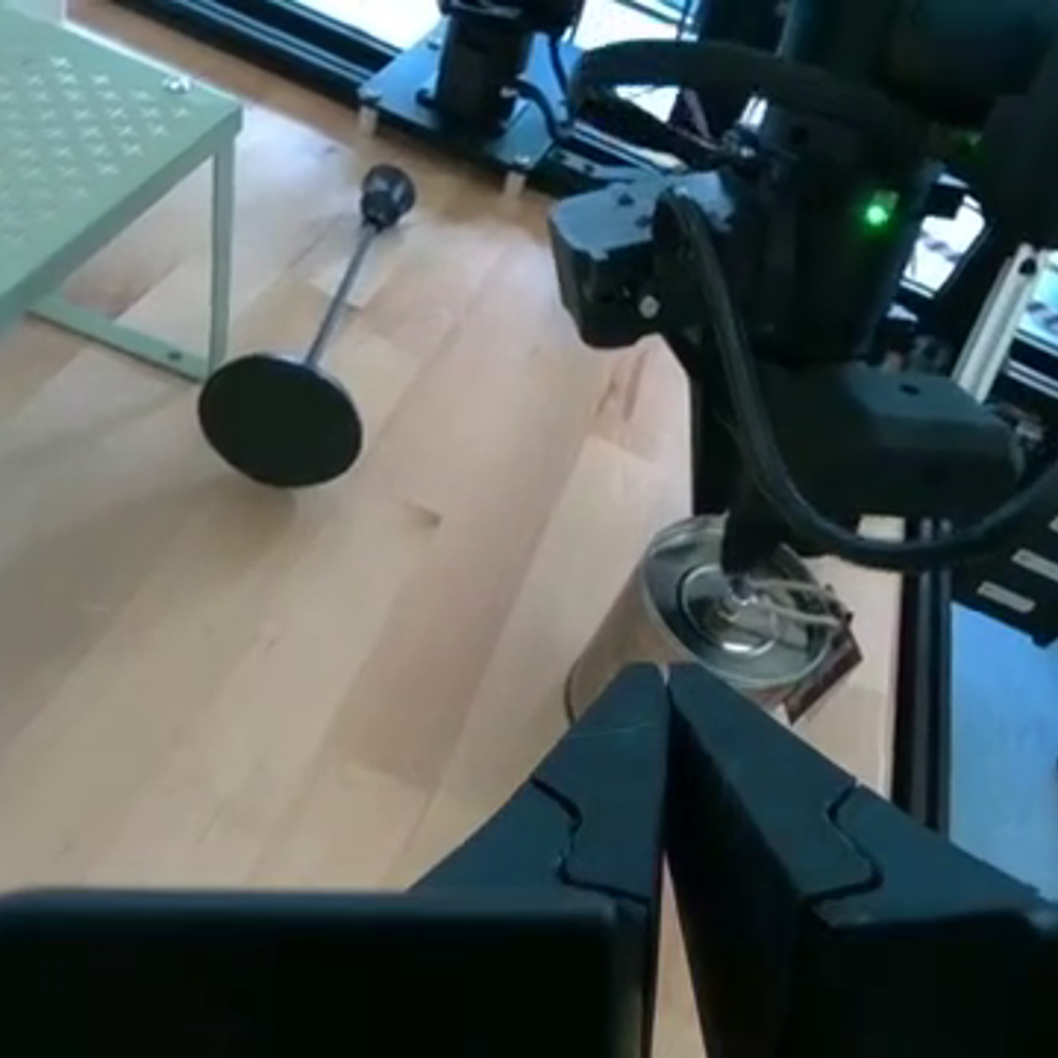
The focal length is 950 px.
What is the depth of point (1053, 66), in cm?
19.6
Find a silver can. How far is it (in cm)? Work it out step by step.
Position in the image: (756, 630)
Opposite edges: (607, 619), (842, 613)
Apparent size = √((842 − 607)² + (619 − 613)²) = 235 px
True size ≈ 8.9 cm
Distance from the camera = focal length × true size ÷ apparent size = 950 × 8.9 ÷ 235 = 36.0 cm
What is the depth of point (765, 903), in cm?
6.5
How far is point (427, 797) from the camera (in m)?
0.363
